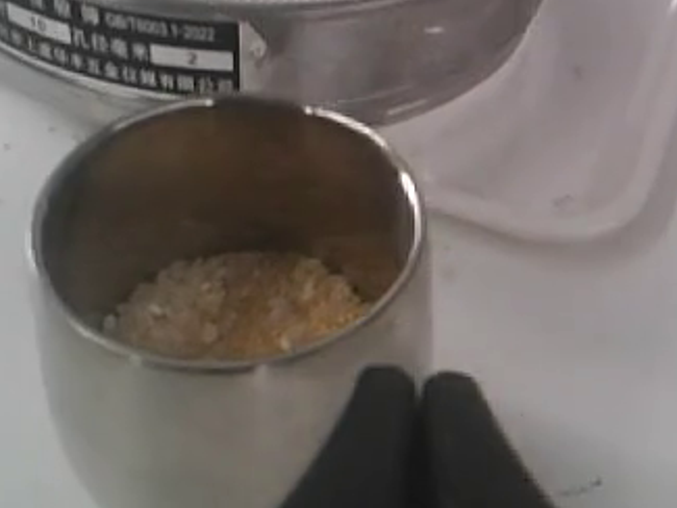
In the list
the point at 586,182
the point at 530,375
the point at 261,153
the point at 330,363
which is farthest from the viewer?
the point at 586,182

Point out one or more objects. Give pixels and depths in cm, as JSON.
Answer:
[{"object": "grains", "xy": [240, 300], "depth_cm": 23.1}, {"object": "cup", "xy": [171, 423], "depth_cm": 17.7}]

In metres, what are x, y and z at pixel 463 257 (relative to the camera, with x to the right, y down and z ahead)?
(0.035, 0.001, 0.286)

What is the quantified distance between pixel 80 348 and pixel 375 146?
70 mm

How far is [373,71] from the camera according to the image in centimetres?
27.9

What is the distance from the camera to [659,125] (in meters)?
0.323

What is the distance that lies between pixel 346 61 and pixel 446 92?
0.040 m

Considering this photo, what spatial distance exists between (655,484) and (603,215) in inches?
3.36

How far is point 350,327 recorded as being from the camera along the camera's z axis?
17.0cm

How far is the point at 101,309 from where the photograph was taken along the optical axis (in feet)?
0.742

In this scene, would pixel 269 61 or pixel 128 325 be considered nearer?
pixel 128 325

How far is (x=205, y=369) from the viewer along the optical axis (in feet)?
0.551

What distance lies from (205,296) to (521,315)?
88 millimetres

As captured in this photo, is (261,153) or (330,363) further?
(261,153)

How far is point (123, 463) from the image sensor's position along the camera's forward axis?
0.194m

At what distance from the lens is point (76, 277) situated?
21.2 centimetres

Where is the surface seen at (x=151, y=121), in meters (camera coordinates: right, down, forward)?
(-0.038, -0.027, 0.211)

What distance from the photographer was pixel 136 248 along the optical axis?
22.8 centimetres
